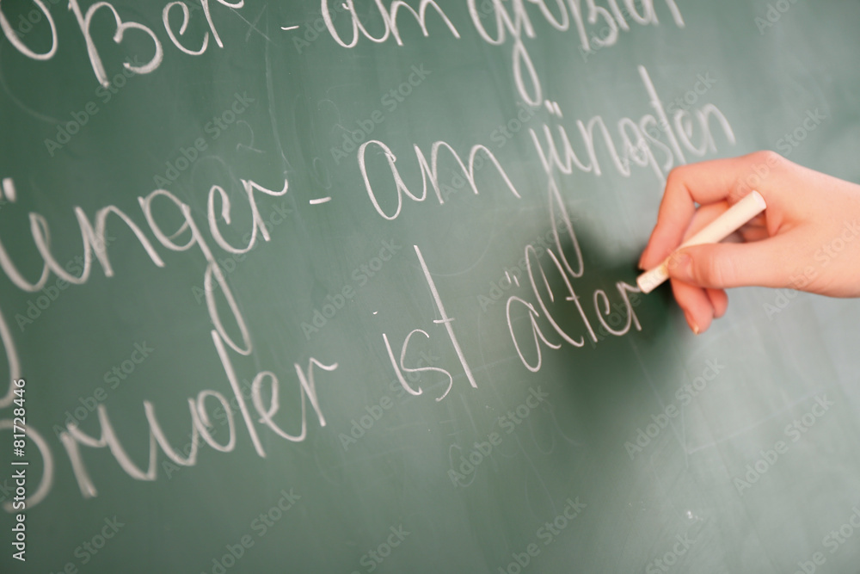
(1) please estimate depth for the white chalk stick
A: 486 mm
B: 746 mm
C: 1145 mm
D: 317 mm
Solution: D
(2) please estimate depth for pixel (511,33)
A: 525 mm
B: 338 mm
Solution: B
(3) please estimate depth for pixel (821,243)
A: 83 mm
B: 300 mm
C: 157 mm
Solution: B
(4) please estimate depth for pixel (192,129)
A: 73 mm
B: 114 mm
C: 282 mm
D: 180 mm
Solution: C
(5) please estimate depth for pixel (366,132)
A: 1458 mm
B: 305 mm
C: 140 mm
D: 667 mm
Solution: B
